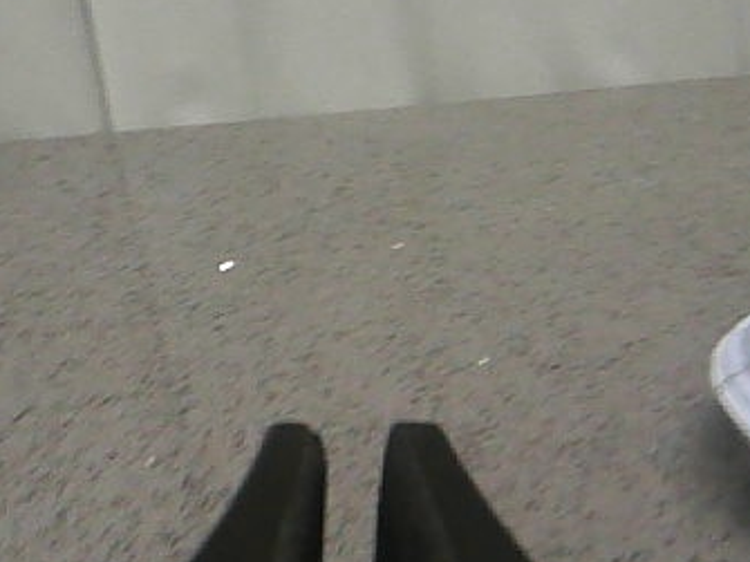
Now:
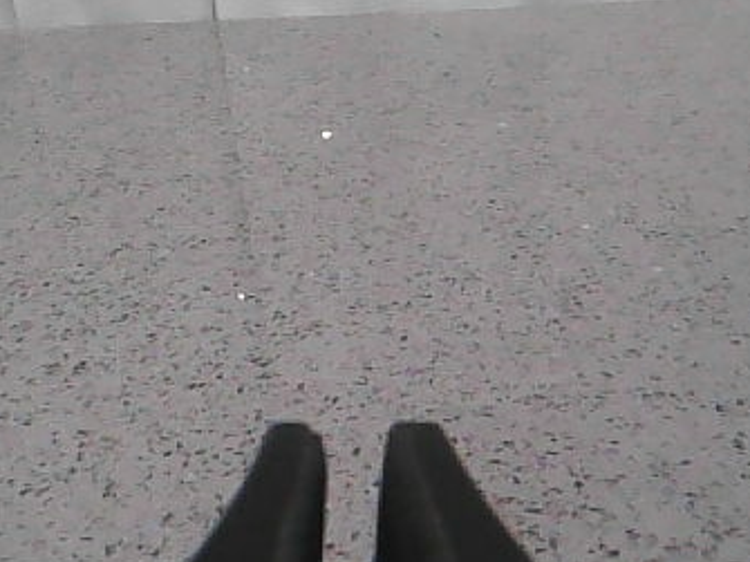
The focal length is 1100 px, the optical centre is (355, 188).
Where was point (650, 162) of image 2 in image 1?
[540, 283]
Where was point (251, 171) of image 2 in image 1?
[154, 312]
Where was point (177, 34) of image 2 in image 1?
[72, 150]
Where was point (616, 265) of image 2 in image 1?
[513, 404]
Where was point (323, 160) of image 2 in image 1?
[224, 295]
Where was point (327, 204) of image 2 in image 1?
[232, 348]
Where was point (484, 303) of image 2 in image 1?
hidden
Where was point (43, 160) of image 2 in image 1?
out of view
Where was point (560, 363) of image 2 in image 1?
hidden
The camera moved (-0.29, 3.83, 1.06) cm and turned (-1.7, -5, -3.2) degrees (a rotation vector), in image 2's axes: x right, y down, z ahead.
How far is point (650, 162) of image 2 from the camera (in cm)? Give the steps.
Match in image 1: (540, 283)
Lens distortion: small
With the camera's turn undone = (540, 283) rotated by (1.7, 5, 3.2) degrees = (635, 265)
Disparity in y = 265 − 162 = 103 px
Pixels from centre = 265 − 188 = 77 px
Depth = (focal length × move down − pixels from centre × move ahead) / disparity = (1100 × 3.83 − 77 × 1.06) / 103 = (4213 − 81.62) / 103 = 4131.38 / 103 = 40.1 cm
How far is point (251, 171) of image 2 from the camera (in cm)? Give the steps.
Match in image 1: (154, 312)
Lens distortion: small
With the camera's turn undone = (154, 312) rotated by (1.7, 5, 3.2) degrees = (247, 269)
Disparity in y = 269 − 171 = 98 px
Pixels from centre = 269 − 188 = 81 px
Depth = (focal length × move down − pixels from centre × move ahead) / disparity = (1100 × 3.83 − 81 × 1.06) / 98 = (4213 − 85.86) / 98 = 4127.14 / 98 = 42.1 cm
